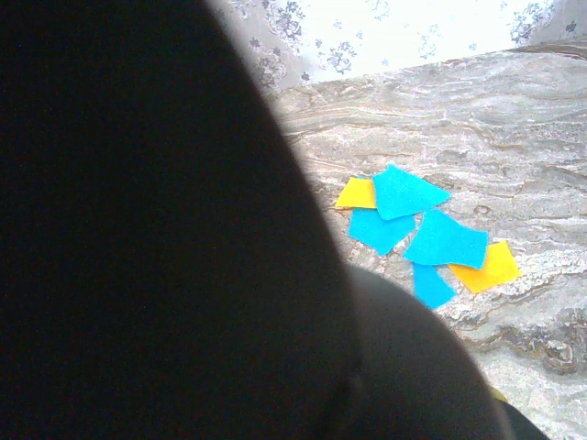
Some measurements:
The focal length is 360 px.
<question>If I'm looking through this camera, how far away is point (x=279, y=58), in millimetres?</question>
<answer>Looks like 515 millimetres.</answer>
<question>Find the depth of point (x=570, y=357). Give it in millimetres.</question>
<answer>Estimated at 256 millimetres.</answer>
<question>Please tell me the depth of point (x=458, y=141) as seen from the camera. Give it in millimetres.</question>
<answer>Approximately 404 millimetres.</answer>
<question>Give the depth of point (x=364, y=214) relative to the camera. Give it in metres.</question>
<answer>Its depth is about 0.374 metres.</answer>
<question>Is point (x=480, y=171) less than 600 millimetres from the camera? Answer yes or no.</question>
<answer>Yes</answer>
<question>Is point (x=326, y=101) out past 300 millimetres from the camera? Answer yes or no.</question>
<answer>Yes</answer>
